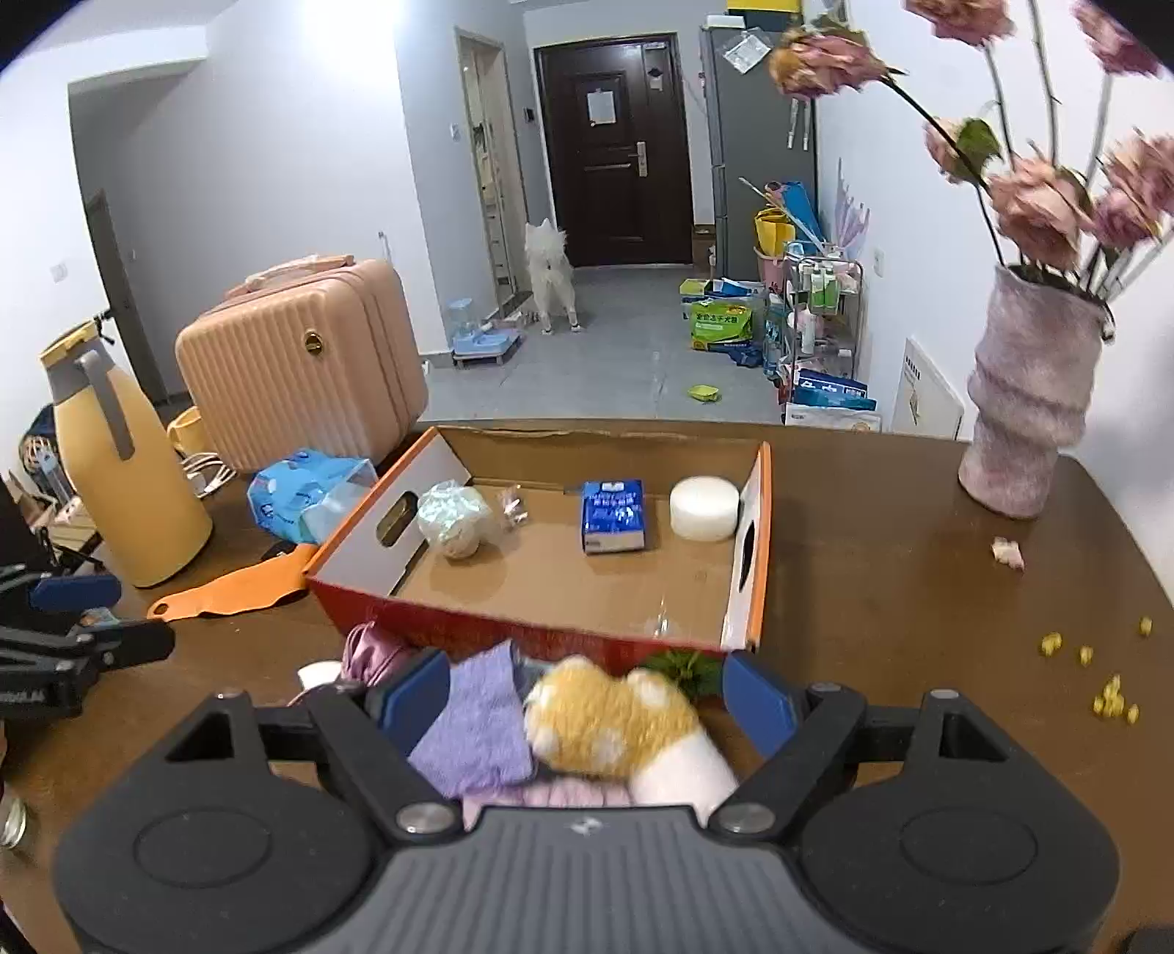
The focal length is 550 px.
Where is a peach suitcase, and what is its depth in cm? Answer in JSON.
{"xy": [307, 356], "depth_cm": 51.1}
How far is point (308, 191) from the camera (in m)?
2.264
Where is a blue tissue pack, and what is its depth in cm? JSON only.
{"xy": [613, 505], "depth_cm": 47.3}
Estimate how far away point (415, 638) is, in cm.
37.8
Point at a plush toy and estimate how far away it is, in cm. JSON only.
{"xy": [633, 730], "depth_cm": 26.4}
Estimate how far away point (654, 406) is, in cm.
225.9
